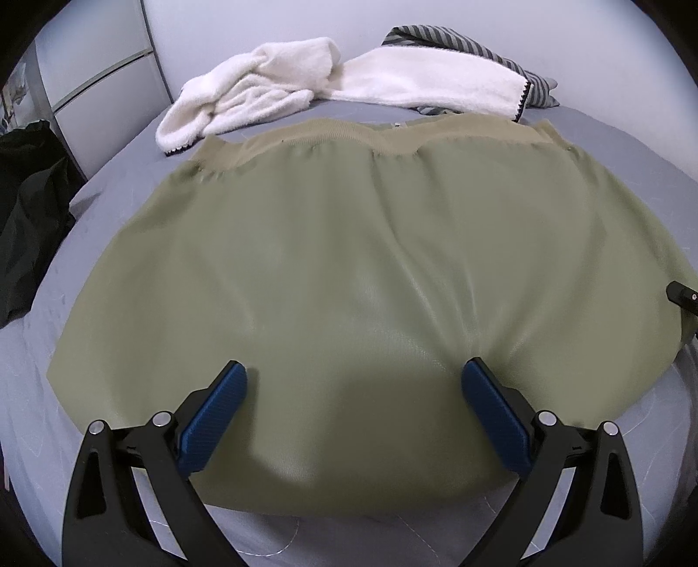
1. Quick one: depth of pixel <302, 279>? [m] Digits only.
0.146
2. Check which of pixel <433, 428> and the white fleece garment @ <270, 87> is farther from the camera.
white fleece garment @ <270, 87>
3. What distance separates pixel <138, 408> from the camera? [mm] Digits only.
107
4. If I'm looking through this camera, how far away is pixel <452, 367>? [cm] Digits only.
11.1
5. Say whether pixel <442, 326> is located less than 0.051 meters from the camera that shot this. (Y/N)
N.
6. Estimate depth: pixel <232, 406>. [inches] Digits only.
3.8
